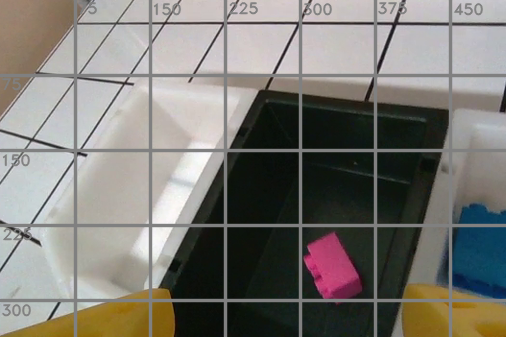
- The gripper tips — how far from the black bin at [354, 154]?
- Approximately 17.9 cm
